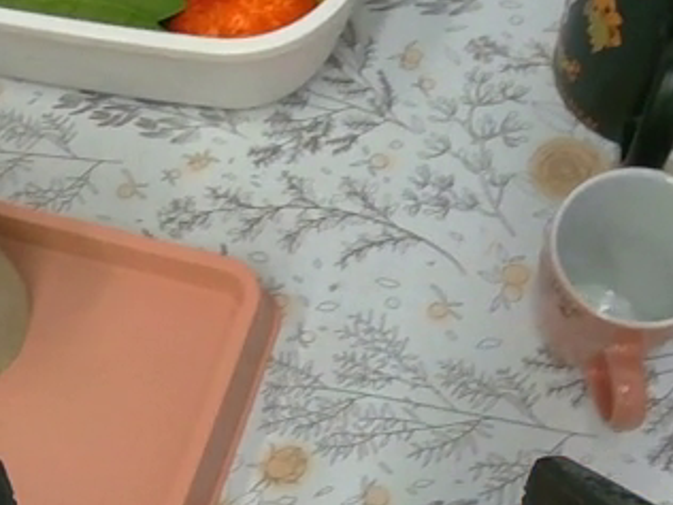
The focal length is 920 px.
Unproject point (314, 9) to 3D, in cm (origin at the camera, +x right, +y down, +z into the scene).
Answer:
(-1.2, -11.8, 47.2)

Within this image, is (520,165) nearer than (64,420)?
No

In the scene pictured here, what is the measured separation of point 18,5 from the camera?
1.535 ft

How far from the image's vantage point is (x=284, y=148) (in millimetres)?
501

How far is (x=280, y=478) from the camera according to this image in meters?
0.419

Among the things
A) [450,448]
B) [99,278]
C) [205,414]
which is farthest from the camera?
[99,278]

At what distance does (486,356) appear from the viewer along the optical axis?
44.3cm

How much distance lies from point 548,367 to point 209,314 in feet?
0.534

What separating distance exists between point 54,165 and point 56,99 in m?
0.043

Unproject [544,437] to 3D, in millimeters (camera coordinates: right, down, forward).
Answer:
(95, 86, 424)

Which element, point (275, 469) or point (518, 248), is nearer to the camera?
point (275, 469)

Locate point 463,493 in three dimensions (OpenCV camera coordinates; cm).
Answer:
(5.7, 10.9, 41.3)

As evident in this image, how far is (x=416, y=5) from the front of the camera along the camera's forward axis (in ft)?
1.772

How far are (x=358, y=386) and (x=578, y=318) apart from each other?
114 mm

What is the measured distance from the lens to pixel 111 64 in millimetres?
472

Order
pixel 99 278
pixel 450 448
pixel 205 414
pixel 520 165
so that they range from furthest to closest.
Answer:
pixel 520 165 → pixel 99 278 → pixel 450 448 → pixel 205 414

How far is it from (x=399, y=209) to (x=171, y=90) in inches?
5.27

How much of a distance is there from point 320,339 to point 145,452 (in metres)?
0.101

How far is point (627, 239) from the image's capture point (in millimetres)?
415

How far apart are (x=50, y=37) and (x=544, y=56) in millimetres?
259

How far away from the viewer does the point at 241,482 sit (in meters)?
0.419

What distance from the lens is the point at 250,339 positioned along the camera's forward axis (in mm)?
421

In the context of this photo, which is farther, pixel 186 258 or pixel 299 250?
pixel 299 250
